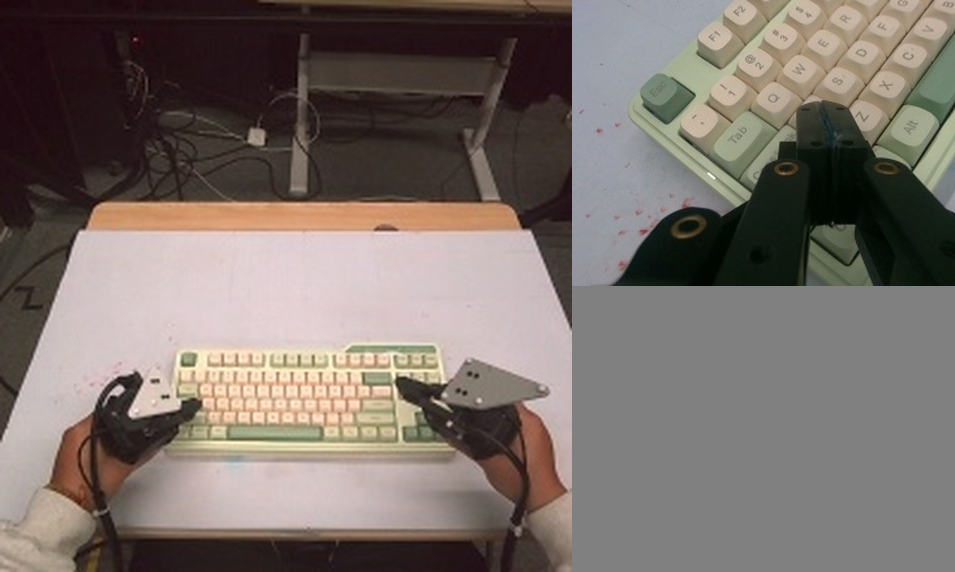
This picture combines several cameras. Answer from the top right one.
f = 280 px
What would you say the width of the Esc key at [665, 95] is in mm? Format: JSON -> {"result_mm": 20}
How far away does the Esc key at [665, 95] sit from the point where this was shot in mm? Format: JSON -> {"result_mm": 129}
